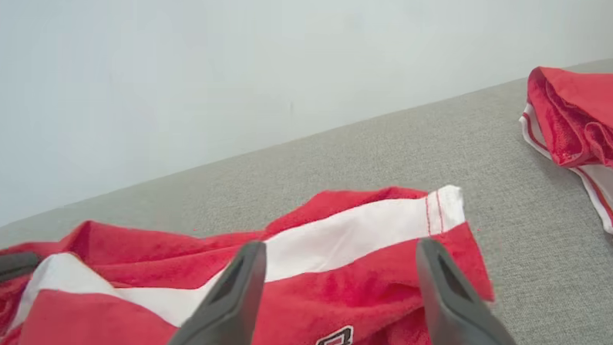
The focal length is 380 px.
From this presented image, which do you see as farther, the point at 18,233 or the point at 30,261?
the point at 18,233

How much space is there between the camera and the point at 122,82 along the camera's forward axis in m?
0.685

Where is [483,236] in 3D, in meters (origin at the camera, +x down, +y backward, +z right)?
(0.038, -0.218, 0.108)

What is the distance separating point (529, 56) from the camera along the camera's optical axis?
585 mm

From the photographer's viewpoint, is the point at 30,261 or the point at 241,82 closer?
the point at 30,261

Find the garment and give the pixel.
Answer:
[324,306]

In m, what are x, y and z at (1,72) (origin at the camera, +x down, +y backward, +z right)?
(-0.159, -0.700, -0.497)

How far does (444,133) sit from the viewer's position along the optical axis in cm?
35.6

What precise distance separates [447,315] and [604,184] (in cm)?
19.8

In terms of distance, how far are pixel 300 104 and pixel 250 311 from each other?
59.0 centimetres

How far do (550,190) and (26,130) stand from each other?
2.726ft

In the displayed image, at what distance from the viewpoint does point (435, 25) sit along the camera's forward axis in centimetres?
58.9

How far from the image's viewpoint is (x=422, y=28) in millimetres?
592

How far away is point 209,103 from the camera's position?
2.234ft

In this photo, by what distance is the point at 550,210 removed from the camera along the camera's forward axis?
21.8 centimetres

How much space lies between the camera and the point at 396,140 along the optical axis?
0.374 m

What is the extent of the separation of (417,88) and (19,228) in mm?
608

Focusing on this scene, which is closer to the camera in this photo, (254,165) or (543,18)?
(254,165)
